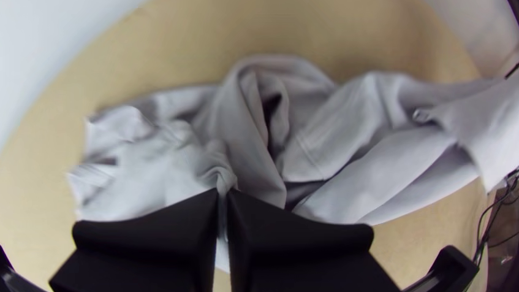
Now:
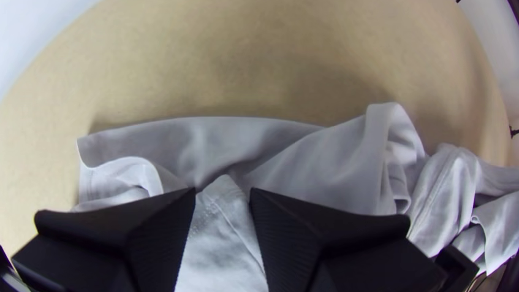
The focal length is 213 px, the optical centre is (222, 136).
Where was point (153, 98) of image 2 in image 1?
[136, 92]
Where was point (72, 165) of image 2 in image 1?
[81, 147]
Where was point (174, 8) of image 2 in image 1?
[145, 36]
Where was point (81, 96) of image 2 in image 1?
[86, 100]
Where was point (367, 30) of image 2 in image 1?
[281, 20]
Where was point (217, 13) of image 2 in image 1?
[173, 35]
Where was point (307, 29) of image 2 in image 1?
[233, 31]
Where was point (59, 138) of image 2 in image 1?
[71, 132]
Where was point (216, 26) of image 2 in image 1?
[172, 43]
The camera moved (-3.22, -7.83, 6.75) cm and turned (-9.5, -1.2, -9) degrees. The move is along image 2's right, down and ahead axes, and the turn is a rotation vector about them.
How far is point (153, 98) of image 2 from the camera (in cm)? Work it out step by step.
Match in image 1: (136, 92)
Lens distortion: too large to triangulate
Depth by eye ≈ 16.2 cm
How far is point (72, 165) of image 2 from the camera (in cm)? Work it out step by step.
Match in image 1: (81, 147)
Lens distortion: too large to triangulate
Depth by eye ≈ 16.1 cm
